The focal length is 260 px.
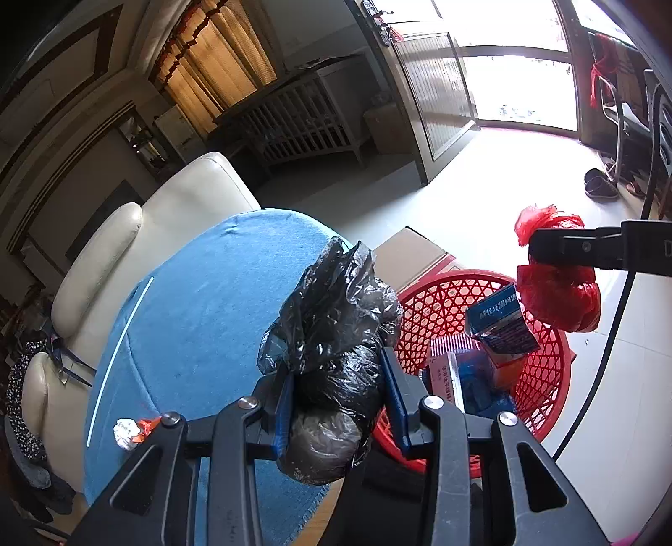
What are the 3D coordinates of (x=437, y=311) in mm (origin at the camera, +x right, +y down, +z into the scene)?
(138, 32, 330)

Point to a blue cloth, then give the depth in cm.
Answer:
(202, 319), 38.6 cm

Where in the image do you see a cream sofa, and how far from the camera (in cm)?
[138, 235], 63.6 cm

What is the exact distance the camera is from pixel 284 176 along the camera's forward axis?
236.5cm

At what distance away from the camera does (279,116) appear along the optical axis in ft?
5.627

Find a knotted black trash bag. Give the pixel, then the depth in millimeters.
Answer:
(331, 336), 100 millimeters

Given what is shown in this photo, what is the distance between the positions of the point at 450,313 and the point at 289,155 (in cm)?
220.9

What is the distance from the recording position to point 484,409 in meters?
0.240

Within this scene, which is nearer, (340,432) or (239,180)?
(340,432)

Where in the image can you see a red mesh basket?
(542, 378)

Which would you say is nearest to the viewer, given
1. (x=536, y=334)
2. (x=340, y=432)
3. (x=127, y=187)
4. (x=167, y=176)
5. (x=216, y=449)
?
(x=216, y=449)

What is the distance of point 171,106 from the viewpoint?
115.72 inches

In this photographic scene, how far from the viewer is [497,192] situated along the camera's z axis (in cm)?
107.2

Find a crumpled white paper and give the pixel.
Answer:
[126, 433]

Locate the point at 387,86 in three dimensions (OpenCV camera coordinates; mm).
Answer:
(415, -1614, 1564)

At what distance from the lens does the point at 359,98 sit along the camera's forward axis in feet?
4.968

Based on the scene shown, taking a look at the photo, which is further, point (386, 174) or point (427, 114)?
point (386, 174)

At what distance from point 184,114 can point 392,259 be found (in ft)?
15.296

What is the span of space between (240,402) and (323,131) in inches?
78.38

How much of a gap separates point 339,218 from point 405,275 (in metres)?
1.090

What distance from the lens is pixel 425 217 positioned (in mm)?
1188

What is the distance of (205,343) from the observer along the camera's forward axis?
34.4 cm
